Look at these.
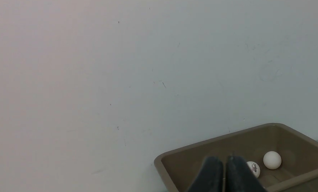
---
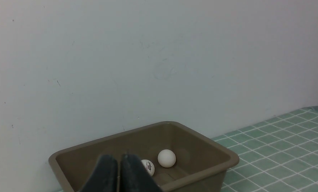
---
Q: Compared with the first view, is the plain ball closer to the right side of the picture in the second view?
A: No.
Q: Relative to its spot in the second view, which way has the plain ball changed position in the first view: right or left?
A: Right.
